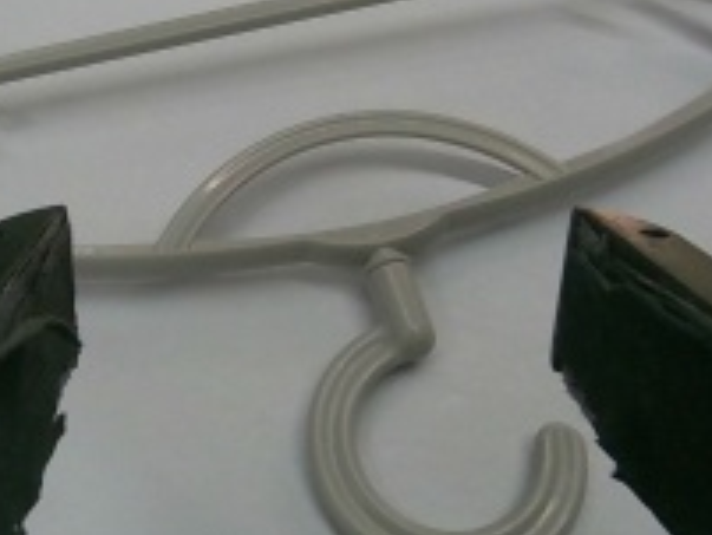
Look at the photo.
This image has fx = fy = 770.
<question>i need the depth for the hook at pixel <345, 469>
Report lengths in centimeters. No need to be exact.</question>
<answer>19 centimetres</answer>
<question>Which is the closer of the two, the point at <646, 175> or the point at <334, 313>?</question>
<answer>the point at <334, 313></answer>
<question>the depth at the point at <650, 125>? Report lengths in centimeters. No need to be exact.</question>
<answer>26 centimetres</answer>
<question>What depth does the camera see the point at <267, 472> at? Report lengths in centimeters. No need to be exact.</question>
<answer>19 centimetres</answer>
<question>Calculate the distance from the hook at pixel <345, 469> to the point at <164, 430>. Report lengths in centimeters. No need to be exact.</question>
<answer>5 centimetres</answer>
<question>How far is the point at <164, 271> from me, looking through this camera? Report lengths in centimeters. No need to be exact.</question>
<answer>22 centimetres</answer>
<question>Can you tell how far the point at <164, 430> is from the camera? Report lengths in centimeters. No need to be exact.</question>
<answer>19 centimetres</answer>
